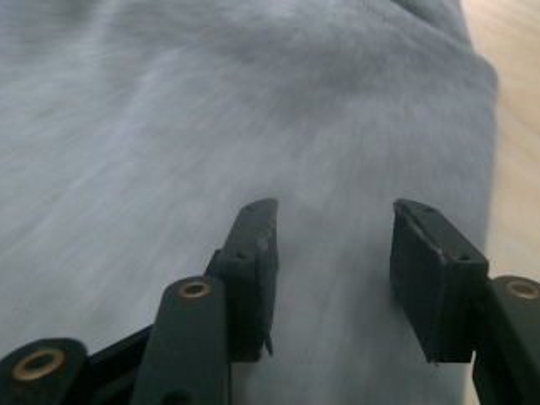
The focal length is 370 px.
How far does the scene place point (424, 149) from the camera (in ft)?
0.46

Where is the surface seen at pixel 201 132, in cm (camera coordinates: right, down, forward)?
(-2.7, -2.9, 15.3)

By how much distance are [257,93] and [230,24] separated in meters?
0.04

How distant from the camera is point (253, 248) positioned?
0.08m

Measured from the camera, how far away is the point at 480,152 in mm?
140

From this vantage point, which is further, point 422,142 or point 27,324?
point 422,142

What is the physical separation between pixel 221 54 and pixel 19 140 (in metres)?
0.09

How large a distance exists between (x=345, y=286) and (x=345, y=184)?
3.9 centimetres

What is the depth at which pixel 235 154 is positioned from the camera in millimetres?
148

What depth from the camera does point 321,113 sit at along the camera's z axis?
5.93 inches

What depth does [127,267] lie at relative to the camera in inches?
5.35

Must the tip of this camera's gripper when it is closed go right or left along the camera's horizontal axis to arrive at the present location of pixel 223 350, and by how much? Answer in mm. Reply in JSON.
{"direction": "left", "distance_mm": 25}

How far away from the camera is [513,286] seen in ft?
0.22

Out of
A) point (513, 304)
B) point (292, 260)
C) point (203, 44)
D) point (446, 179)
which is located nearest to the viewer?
point (513, 304)

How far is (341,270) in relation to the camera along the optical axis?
0.11 m

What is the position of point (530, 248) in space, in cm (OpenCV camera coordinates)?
(9.6, 1.7, 12.7)

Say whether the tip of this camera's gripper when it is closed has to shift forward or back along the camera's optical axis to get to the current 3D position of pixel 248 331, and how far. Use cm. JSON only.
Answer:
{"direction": "back", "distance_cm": 3.5}

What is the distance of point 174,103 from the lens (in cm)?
15.8

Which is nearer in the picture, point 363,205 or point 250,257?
point 250,257

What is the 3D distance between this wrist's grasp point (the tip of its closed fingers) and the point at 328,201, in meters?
0.02

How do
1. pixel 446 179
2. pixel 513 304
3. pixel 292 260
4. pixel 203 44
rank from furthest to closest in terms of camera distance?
pixel 203 44
pixel 446 179
pixel 292 260
pixel 513 304

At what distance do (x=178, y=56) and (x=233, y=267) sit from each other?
0.414 feet

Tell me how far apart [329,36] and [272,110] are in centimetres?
4.5

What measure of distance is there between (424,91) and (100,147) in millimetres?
136

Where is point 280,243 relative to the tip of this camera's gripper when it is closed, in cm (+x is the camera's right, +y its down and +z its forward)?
(-1.5, 0.7, 0.5)

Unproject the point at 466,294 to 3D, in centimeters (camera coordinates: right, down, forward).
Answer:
(3.9, 1.8, 6.9)

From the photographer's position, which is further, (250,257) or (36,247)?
(36,247)
